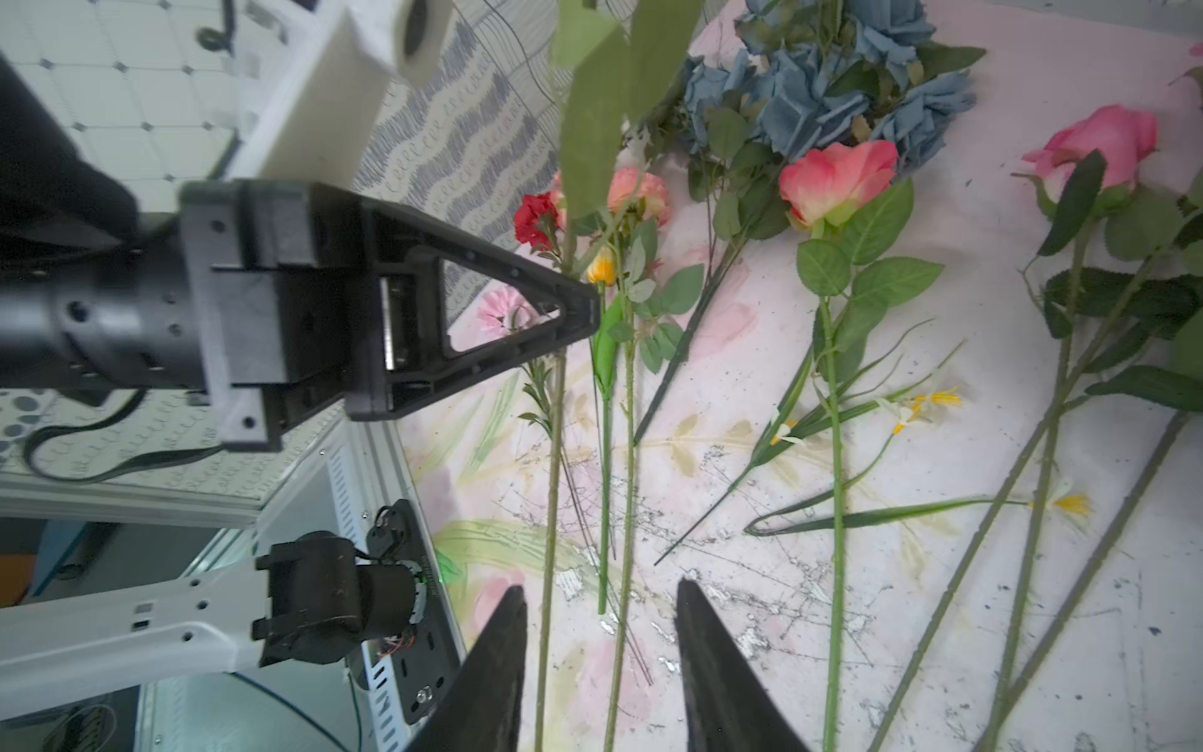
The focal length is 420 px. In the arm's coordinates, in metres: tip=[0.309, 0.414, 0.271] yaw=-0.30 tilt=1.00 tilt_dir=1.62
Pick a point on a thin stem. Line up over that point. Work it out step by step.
Thin stem: at (1029, 450)
Going straight down, the gripper lands at: (762, 594)
Error right in the image ≈ 0.160 m
Error up in the image ≈ 0.071 m
Image right, in the arm's axes = (cos(yaw), sin(yaw)) = (cos(-0.30), sin(-0.30)) = (0.955, -0.296)
Image up, in the arm's axes = (-sin(yaw), cos(yaw)) = (0.296, 0.955)
Move = error right × image right + error up × image up = 0.160 × (0.955, -0.296) + 0.071 × (0.296, 0.955) = (0.174, 0.020) m
New position = tip + move = (0.309, 0.414) + (0.174, 0.020) = (0.483, 0.434) m
Length of the move = √(0.174² + 0.020²) = 0.175 m
Already lined up (within 0.02 m)? 0.175 ≥ 0.02, so no
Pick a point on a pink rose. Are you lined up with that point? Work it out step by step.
Pink rose: at (837, 178)
Going straight down, the gripper lands at: (762, 594)
Error right in the image ≈ 0.101 m
Error up in the image ≈ 0.255 m
Image right, in the arm's axes = (cos(yaw), sin(yaw)) = (cos(-0.30), sin(-0.30)) = (0.955, -0.296)
Image up, in the arm's axes = (-sin(yaw), cos(yaw)) = (0.296, 0.955)
Move = error right × image right + error up × image up = 0.101 × (0.955, -0.296) + 0.255 × (0.296, 0.955) = (0.172, 0.214) m
New position = tip + move = (0.309, 0.414) + (0.172, 0.214) = (0.481, 0.628) m
Length of the move = √(0.172² + 0.214²) = 0.275 m
Lined up (within 0.02 m)? 0.275 ≥ 0.02, so no
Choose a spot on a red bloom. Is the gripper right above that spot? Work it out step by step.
Red bloom: at (536, 207)
Going straight down, the gripper lands at: (762, 594)
Error right in the image ≈ -0.180 m
Error up in the image ≈ 0.365 m
Image right, in the arm's axes = (cos(yaw), sin(yaw)) = (cos(-0.30), sin(-0.30)) = (0.955, -0.296)
Image up, in the arm's axes = (-sin(yaw), cos(yaw)) = (0.296, 0.955)
Move = error right × image right + error up × image up = -0.180 × (0.955, -0.296) + 0.365 × (0.296, 0.955) = (-0.064, 0.402) m
New position = tip + move = (0.309, 0.414) + (-0.064, 0.402) = (0.245, 0.816) m
Length of the move = √((-0.064)² + 0.402²) = 0.407 m
Lined up (within 0.02 m)? 0.407 ≥ 0.02, so no
